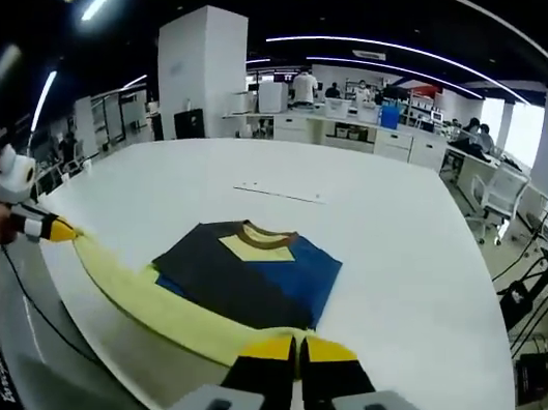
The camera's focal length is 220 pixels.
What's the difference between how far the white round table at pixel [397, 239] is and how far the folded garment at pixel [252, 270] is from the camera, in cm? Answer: 5.8
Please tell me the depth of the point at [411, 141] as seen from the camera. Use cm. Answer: 188.9
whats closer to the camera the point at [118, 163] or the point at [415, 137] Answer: point at [118, 163]
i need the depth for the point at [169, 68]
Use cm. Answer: 261.8
